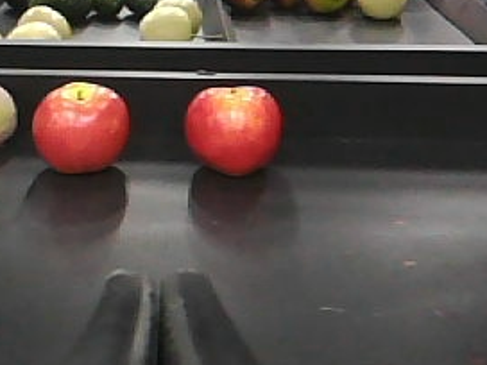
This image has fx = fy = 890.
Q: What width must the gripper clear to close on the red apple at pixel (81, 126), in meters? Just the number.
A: 0.096
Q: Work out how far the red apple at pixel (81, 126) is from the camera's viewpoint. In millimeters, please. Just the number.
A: 861
